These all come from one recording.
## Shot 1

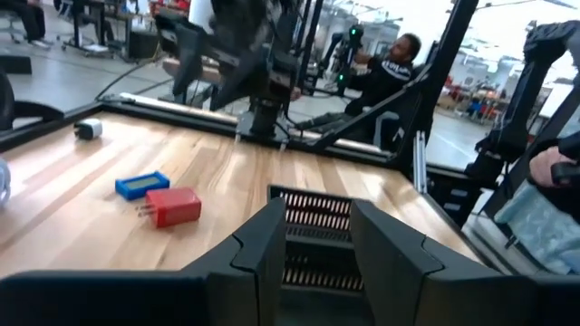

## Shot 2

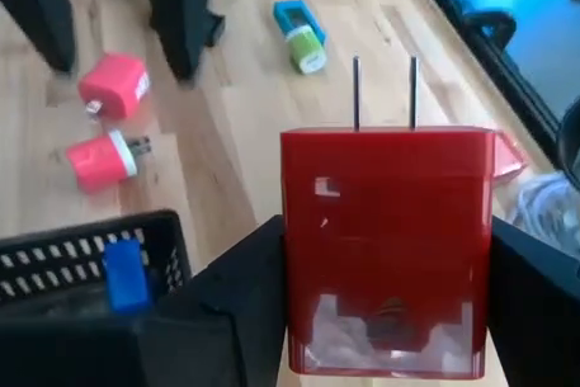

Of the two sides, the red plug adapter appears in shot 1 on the left.
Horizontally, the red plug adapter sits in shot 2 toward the right.
